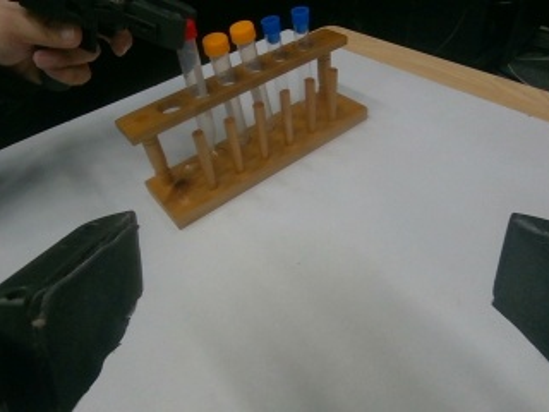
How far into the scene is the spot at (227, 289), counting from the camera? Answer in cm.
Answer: It's about 28.1 cm away.
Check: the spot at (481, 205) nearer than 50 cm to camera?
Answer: yes
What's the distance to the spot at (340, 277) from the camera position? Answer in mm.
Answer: It's 277 mm away.
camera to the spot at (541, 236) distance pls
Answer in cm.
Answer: It's 7.3 cm away.
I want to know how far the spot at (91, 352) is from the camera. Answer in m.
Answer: The spot at (91, 352) sits about 0.068 m away.
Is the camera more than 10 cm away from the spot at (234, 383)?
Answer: yes
